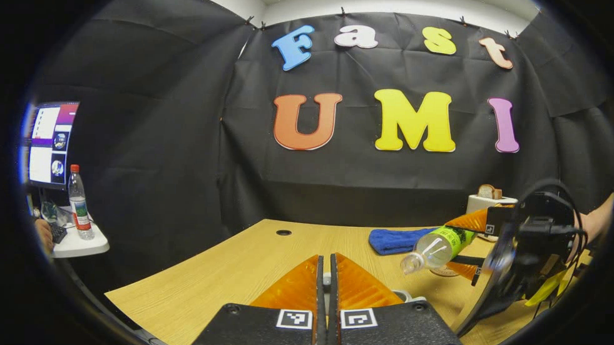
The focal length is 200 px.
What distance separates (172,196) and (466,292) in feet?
3.207

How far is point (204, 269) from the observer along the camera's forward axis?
0.347 metres

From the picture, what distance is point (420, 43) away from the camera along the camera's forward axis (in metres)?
0.703

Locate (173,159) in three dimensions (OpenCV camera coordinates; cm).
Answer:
(-55.9, -6.3, 69.5)

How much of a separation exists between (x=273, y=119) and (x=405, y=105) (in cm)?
59.4

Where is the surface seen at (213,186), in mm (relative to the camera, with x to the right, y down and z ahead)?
(-440, 73, 859)

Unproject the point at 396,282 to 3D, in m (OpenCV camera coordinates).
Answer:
(0.176, 0.256, 0.318)

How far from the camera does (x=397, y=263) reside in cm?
40.5

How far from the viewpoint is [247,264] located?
1.328 ft

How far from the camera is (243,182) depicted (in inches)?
35.54

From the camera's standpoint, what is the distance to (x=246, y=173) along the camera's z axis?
0.898 metres

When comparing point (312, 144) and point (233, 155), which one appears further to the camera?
point (233, 155)

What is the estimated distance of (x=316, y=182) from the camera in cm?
79.5

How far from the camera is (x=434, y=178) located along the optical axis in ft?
2.149

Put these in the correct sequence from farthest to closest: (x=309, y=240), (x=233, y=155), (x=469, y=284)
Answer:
(x=233, y=155)
(x=309, y=240)
(x=469, y=284)

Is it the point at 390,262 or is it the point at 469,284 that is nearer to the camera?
the point at 469,284

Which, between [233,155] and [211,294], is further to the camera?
[233,155]

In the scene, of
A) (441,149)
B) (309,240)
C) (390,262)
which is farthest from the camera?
(441,149)

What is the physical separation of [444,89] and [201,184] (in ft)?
3.899

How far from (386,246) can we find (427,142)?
49.5 centimetres

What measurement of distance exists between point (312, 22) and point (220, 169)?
3.633ft

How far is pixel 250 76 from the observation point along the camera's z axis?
3.099ft

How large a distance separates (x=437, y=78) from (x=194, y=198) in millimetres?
1251
